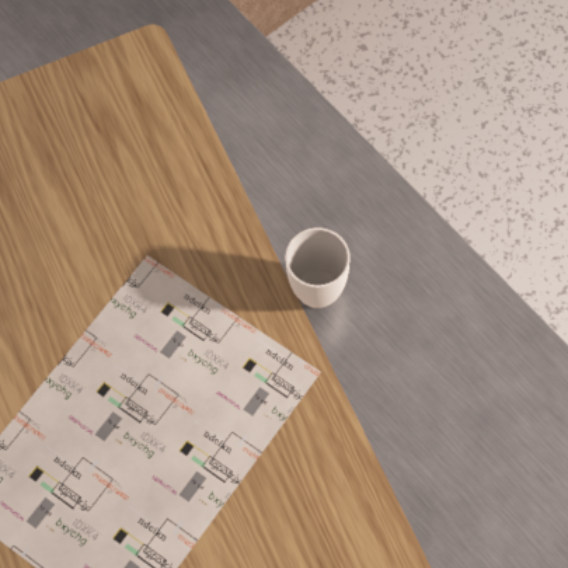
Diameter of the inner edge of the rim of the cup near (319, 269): 54 mm
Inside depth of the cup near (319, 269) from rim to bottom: 74 mm
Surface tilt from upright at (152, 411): 90 deg
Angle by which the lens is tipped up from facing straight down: 22 deg
